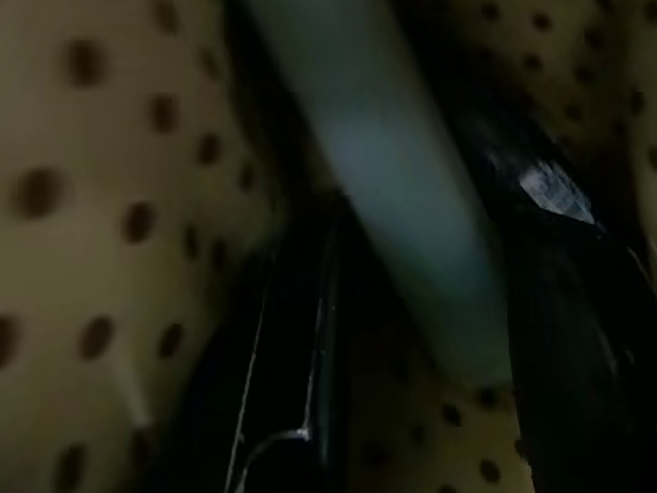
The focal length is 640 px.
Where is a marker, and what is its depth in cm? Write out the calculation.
Pixel: (347, 107)
Edge pixels: (296, 102), (407, 44)
Size in pixels = √((407 − 296)² + (102 − 44)²) = 125 px
True size ≈ 1.6 cm
Depth = focal length × true size ÷ size in pixels = 640 × 1.6 ÷ 125 = 8.2 cm
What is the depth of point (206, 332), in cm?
7.1
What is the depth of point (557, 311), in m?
0.07
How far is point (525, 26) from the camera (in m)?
0.10
